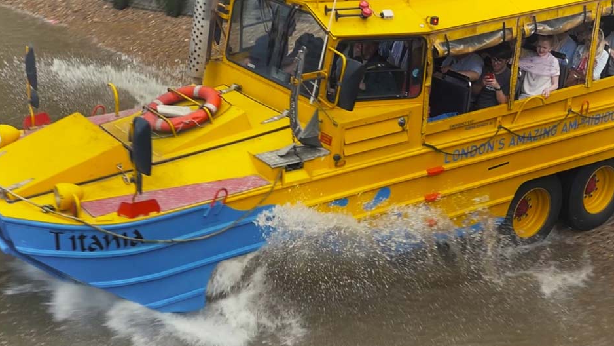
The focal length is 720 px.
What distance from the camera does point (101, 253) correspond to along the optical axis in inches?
194

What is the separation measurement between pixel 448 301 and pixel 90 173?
3.24 metres

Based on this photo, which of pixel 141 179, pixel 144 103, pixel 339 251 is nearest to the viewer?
pixel 141 179

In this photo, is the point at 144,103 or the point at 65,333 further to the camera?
the point at 144,103

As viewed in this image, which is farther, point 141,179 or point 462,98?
point 462,98

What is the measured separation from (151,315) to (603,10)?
4813mm

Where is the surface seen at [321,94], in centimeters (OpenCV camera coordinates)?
(11, -61, 562)

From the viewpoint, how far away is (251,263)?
18.4 feet

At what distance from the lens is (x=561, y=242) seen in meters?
7.37

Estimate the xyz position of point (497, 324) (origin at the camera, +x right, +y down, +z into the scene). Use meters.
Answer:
(1.61, 1.28, 6.14)

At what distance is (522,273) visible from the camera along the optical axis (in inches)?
269

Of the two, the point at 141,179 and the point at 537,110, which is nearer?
the point at 141,179

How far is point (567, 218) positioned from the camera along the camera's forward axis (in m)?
7.44

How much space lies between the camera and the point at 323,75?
216 inches

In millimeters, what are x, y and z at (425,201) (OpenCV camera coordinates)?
(1000, 240, 6113)

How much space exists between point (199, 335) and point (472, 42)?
3.19 m

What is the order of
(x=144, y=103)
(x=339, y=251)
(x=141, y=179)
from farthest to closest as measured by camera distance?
(x=144, y=103), (x=339, y=251), (x=141, y=179)

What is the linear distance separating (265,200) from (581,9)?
11.2 ft

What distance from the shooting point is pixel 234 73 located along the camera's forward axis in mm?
6559

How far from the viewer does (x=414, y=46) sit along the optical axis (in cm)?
571

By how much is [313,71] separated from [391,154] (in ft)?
3.02

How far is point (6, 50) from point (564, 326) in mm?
10469

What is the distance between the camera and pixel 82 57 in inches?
492
